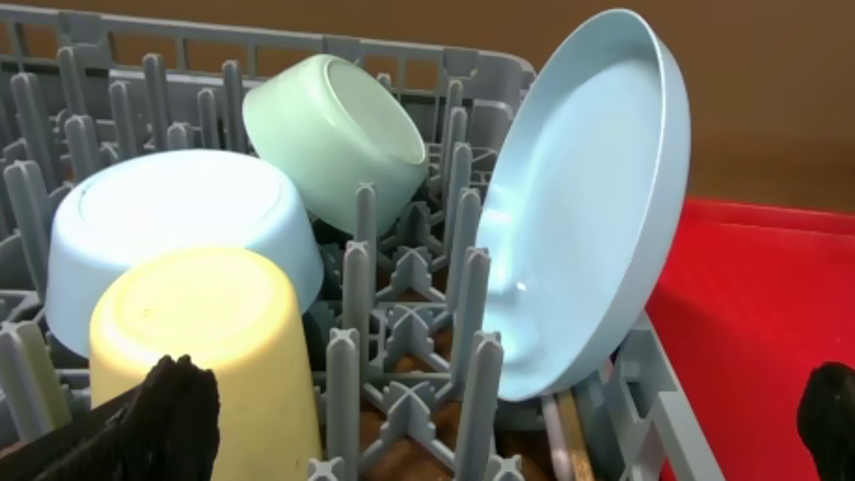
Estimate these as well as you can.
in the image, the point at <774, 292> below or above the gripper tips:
above
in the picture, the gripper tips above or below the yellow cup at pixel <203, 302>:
below
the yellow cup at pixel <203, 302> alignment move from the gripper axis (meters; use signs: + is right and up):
[-0.093, -0.041]
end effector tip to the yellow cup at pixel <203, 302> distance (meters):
0.128
